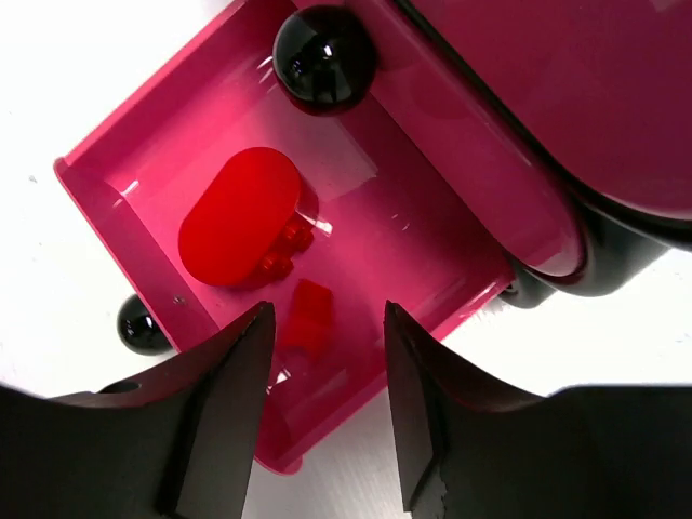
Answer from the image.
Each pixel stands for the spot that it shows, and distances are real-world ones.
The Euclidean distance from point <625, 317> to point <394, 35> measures 16.5 centimeters.
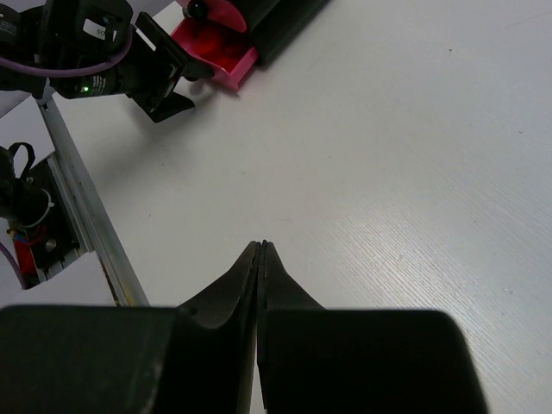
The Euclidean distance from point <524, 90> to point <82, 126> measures 69.4 centimeters.
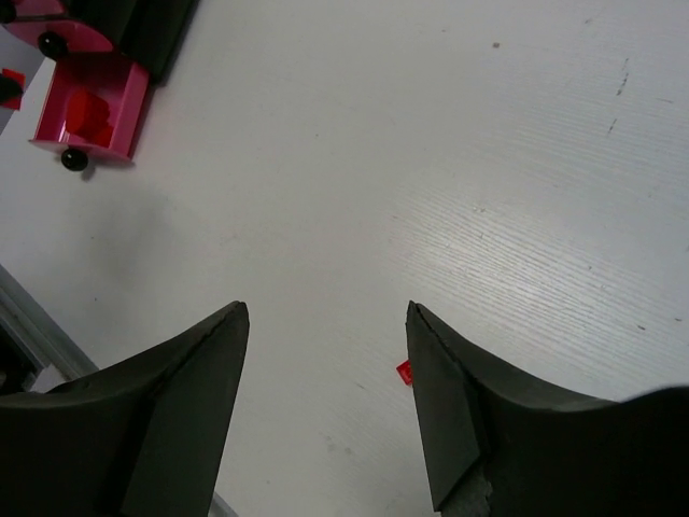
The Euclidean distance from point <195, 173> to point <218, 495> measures 34.1 centimeters.
